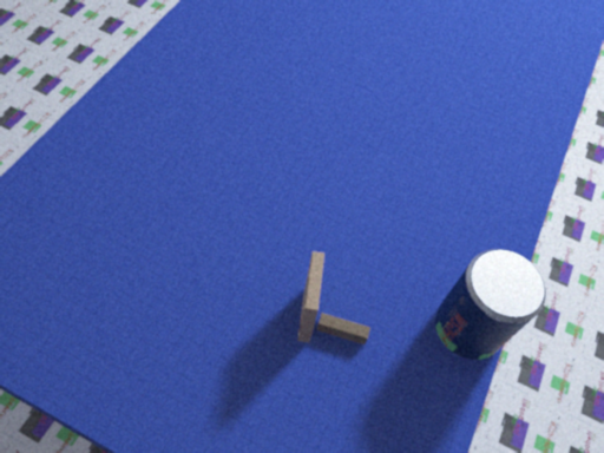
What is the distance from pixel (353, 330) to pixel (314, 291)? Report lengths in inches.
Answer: 3 inches
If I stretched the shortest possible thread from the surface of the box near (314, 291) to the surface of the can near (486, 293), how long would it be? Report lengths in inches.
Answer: 5 inches
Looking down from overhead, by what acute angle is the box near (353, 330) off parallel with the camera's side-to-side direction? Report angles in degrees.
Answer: 16°
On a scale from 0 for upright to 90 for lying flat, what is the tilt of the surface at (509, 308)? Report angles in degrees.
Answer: 90°
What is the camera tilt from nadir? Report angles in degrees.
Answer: 32°
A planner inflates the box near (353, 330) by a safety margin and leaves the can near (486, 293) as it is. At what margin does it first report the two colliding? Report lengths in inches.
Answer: 3 inches
